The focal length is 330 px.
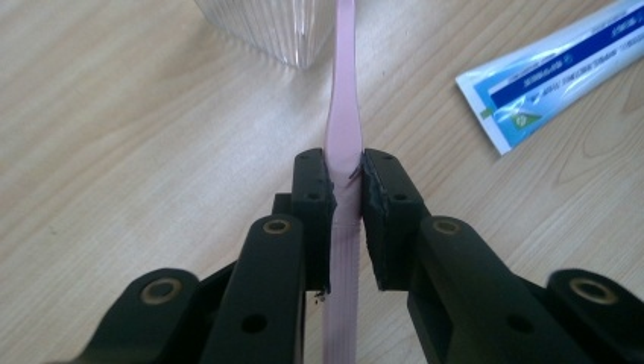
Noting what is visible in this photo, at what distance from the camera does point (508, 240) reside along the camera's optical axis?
22.0 centimetres

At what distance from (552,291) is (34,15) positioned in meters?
0.306

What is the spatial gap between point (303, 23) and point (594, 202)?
226mm

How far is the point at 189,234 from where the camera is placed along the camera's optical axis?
0.210 metres

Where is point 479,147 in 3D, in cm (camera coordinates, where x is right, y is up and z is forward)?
(10.7, 2.3, 22.3)

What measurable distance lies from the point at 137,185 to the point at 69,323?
0.095 m

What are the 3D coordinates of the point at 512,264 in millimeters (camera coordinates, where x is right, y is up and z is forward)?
(127, -55, 219)

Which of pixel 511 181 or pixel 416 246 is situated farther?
pixel 511 181

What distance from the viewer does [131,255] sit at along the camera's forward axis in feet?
0.683

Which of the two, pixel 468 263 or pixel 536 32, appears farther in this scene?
pixel 536 32

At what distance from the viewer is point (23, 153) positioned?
0.209m

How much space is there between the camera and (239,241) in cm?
21.2

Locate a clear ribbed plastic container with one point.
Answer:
(266,26)

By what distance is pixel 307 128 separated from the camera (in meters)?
0.218

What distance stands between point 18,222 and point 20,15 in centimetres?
13.4

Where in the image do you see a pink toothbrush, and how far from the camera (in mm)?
[344, 114], 96 mm

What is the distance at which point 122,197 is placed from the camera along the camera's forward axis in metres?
0.210

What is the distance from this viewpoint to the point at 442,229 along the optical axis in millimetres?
77
